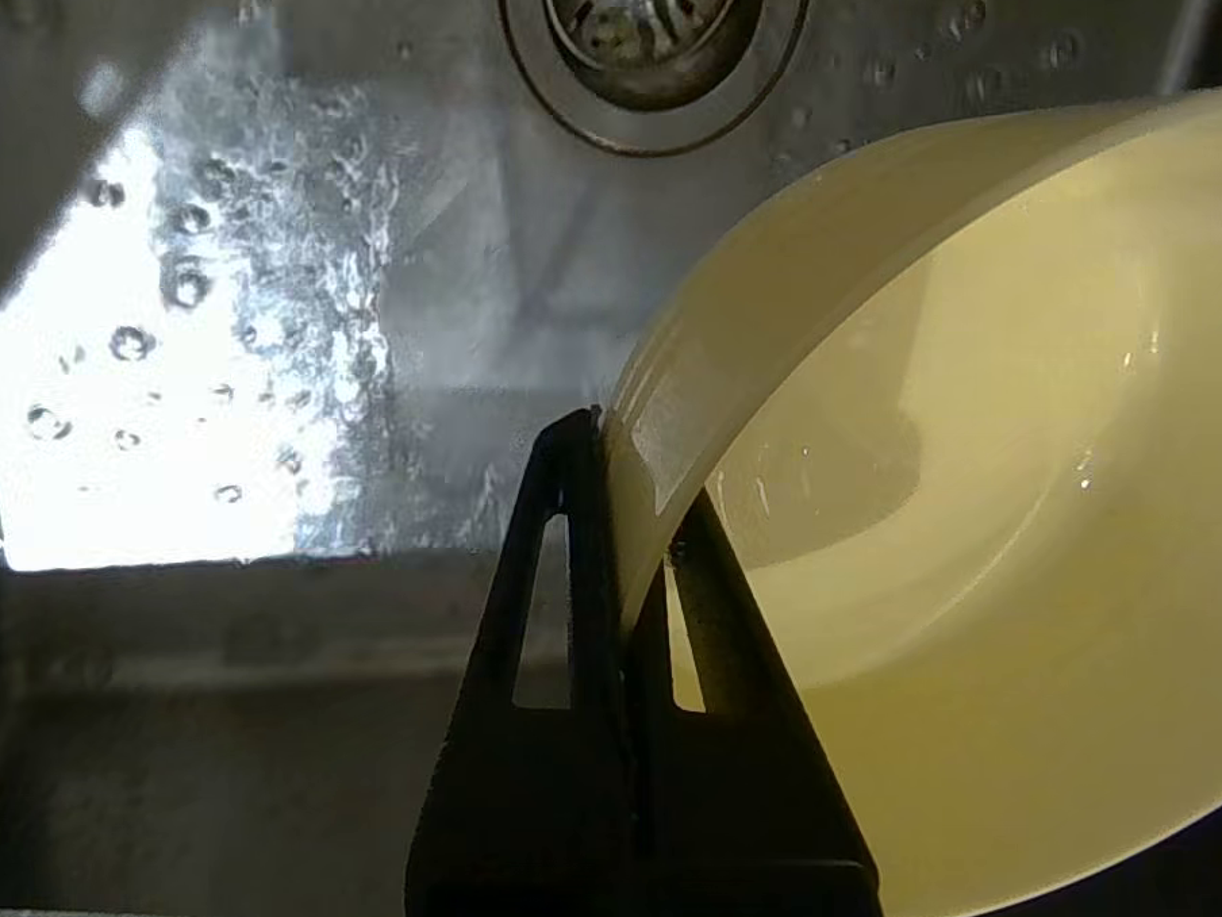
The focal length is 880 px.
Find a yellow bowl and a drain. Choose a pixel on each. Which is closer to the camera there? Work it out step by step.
Yellow bowl: at (999, 375), depth ≈ 15.6 cm
Drain: at (650, 61), depth ≈ 31.9 cm
Compare the depths: 15.6 < 31.9
Closer to the camera: yellow bowl
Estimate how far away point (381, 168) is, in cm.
30.9
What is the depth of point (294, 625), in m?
0.353
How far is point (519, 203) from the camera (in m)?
0.325
